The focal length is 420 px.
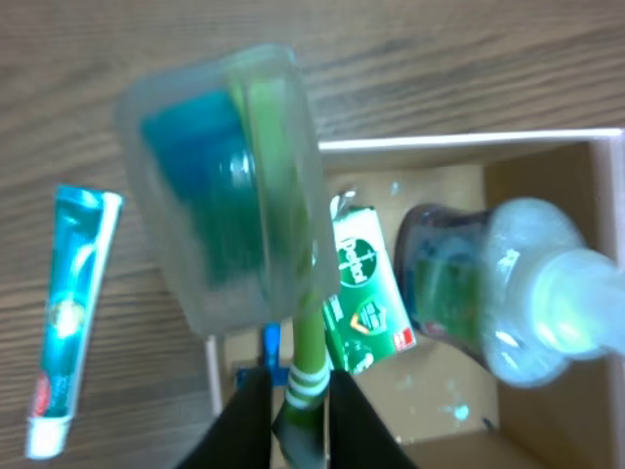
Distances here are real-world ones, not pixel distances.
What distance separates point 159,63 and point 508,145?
197 mm

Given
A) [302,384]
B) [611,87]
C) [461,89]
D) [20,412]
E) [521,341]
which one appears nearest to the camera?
[302,384]

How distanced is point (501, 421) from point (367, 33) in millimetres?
276

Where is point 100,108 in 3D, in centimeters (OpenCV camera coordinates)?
(-12.3, -7.3, 24.1)

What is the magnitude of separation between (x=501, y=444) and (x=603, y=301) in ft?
0.595

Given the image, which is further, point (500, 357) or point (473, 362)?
point (473, 362)

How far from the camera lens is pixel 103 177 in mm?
242

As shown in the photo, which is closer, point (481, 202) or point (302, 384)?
point (302, 384)

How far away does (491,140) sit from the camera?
179 millimetres

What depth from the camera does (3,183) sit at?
0.761 feet

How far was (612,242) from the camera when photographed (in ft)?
0.632

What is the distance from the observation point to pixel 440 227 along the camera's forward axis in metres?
0.229

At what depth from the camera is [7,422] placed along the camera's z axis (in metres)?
0.235

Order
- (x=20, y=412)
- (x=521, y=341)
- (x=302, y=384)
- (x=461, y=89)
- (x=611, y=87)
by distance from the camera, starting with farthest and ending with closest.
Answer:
1. (x=611, y=87)
2. (x=461, y=89)
3. (x=20, y=412)
4. (x=521, y=341)
5. (x=302, y=384)

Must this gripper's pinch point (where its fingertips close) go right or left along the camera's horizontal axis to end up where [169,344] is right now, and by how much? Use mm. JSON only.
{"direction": "left", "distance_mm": 83}

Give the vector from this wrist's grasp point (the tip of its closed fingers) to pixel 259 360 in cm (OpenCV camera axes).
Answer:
(-3.0, 4.4, 16.7)

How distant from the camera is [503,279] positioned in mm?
176

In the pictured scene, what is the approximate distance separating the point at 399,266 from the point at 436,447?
0.412 feet

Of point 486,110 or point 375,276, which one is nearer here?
point 375,276

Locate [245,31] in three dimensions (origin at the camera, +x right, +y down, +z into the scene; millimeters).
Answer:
(-41, -123, 256)

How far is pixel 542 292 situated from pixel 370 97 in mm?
164

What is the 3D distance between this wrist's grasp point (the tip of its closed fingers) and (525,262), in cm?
11.9

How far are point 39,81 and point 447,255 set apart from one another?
24.5 centimetres

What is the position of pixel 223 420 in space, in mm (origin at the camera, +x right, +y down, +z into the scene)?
(-15, 30, 68)

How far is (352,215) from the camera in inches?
9.64

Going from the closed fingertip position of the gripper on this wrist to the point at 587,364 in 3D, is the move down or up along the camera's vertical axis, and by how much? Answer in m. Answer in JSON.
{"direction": "down", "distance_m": 0.031}

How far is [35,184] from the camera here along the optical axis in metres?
0.235
